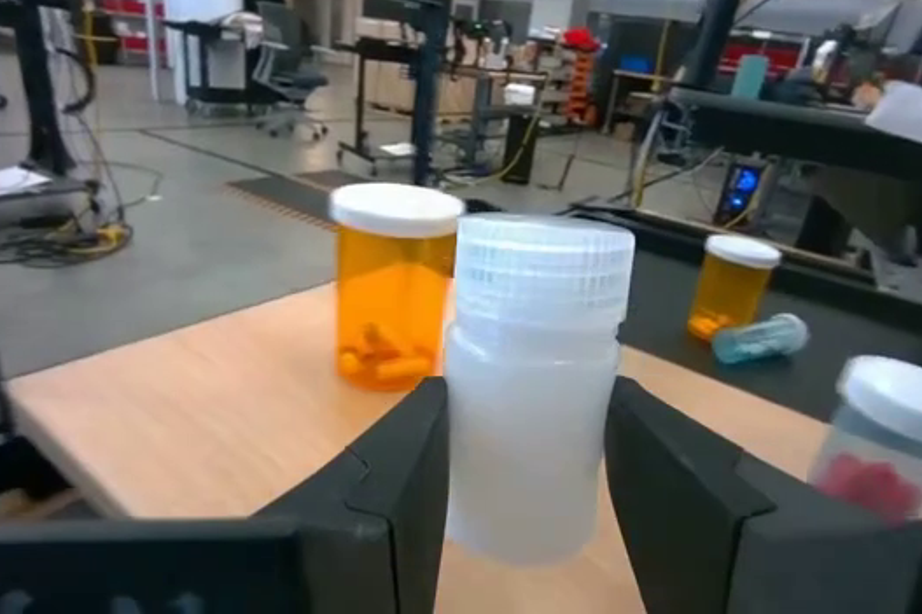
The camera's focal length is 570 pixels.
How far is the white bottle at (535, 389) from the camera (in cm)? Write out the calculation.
Real size ≈ 2.9 cm
Edge pixels: (447, 379), (608, 398)
Size in pixels = √((608 - 447)² + (398 - 379)²) = 162 px
Distance = focal length · real size / size in pixels = 570 · 2.9 / 162 = 10.2 cm
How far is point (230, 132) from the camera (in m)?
4.948
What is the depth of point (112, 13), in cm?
516.6
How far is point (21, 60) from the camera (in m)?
2.527
